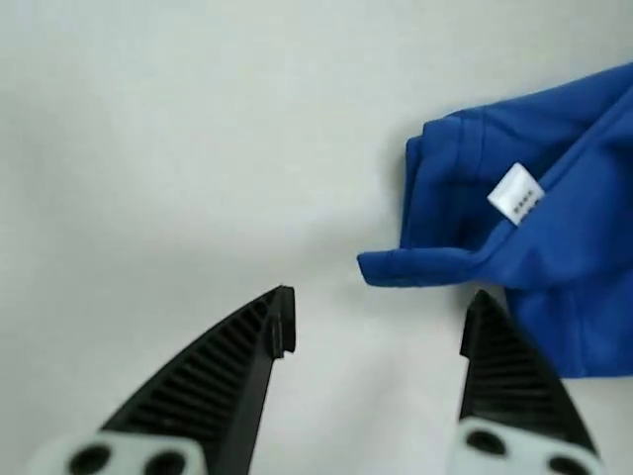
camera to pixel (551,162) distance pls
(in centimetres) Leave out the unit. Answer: 15.7
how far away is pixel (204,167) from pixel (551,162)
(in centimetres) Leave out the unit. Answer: 12.9
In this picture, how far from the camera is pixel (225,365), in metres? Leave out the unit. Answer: 0.099
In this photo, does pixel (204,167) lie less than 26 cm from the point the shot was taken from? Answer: Yes.
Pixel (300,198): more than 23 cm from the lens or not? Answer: No.
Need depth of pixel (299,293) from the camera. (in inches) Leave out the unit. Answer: 7.1
